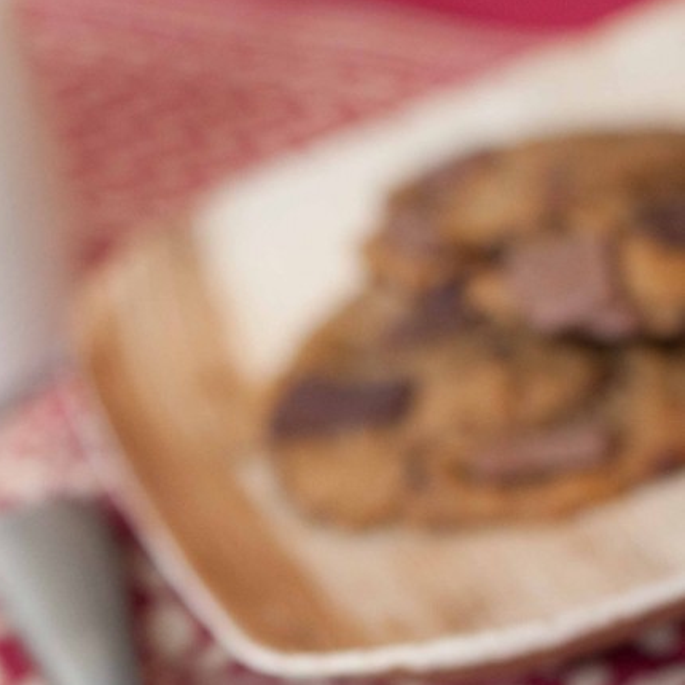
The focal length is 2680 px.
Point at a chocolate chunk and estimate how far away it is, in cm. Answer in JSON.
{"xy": [544, 451], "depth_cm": 39.9}
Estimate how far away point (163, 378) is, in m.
0.462
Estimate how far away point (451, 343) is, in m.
0.413
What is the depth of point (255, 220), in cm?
48.8
